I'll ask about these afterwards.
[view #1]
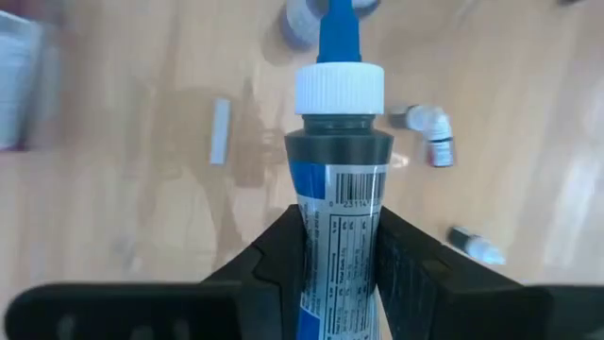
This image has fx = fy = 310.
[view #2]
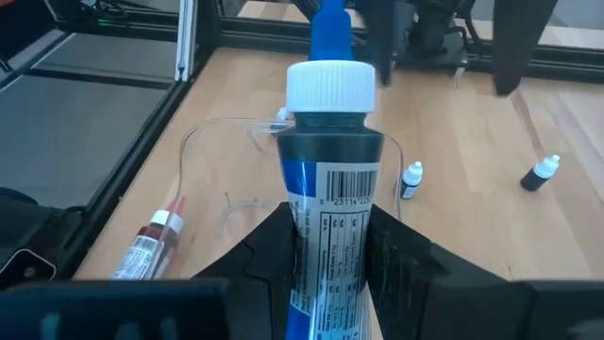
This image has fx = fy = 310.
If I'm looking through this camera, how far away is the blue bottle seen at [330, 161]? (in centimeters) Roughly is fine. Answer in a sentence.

In camera coordinates, the blue bottle seen at [330, 161] has a depth of 9 cm.

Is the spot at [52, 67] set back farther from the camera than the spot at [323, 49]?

yes

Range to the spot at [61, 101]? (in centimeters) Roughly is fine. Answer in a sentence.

The camera sees the spot at [61, 101] at a depth of 172 cm.

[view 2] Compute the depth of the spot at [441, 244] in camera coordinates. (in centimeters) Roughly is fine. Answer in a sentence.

The range from the camera to the spot at [441, 244] is 30 cm.

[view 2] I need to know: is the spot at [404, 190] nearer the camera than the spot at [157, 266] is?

no

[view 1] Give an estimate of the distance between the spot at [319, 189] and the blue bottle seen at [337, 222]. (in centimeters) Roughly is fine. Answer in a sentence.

The spot at [319, 189] and the blue bottle seen at [337, 222] sit about 1 cm from each other.

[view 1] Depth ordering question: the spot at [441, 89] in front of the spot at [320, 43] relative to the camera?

no

